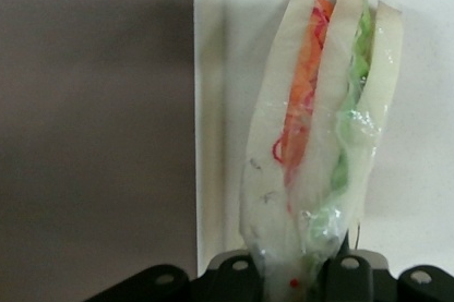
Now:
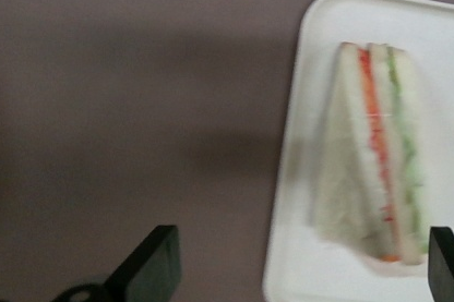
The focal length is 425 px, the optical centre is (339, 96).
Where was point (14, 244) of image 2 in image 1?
out of view
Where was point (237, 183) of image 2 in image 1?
[140, 196]
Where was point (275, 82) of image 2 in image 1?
[171, 40]
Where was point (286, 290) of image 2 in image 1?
out of view
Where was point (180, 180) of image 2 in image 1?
[57, 197]
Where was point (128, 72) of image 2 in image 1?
out of view
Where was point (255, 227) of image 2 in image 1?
[178, 255]
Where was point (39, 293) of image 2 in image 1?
out of view
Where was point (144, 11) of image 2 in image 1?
out of view
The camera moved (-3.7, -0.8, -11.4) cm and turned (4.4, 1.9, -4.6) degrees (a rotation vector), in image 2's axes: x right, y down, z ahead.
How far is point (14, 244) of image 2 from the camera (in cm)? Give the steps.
Same point in image 1: out of view, so can't triangulate
Depth ≈ 32.9 cm
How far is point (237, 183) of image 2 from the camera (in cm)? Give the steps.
Same point in image 1: (140, 196)
Lens distortion: small
Corrected for the turn = (140, 196) rotated by (-4.4, -1.9, 4.6) degrees = (109, 215)
Parallax in x = 109 - 237 = -128 px
Pixels from centre = 109 - 339 = -230 px
Depth = (focal length * move right - pixels from centre * move ahead) / parallax = (425 * (-3.7) - (-230) * (-11.4)) / (-128) = (-1572.5 - 2622) / (-128) = -4194.5 / (-128) = 32.8 cm
